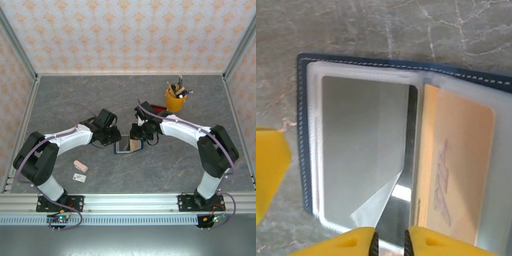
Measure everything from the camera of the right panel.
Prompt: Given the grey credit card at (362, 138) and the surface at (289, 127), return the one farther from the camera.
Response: surface at (289, 127)

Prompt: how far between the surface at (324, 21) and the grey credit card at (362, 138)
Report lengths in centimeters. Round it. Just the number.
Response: 7

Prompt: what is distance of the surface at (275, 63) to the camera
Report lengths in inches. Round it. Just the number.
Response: 7

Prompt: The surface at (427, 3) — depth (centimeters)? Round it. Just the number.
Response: 13

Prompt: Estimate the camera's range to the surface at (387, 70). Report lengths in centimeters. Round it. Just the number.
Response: 14

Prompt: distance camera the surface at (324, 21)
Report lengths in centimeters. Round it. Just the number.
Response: 16

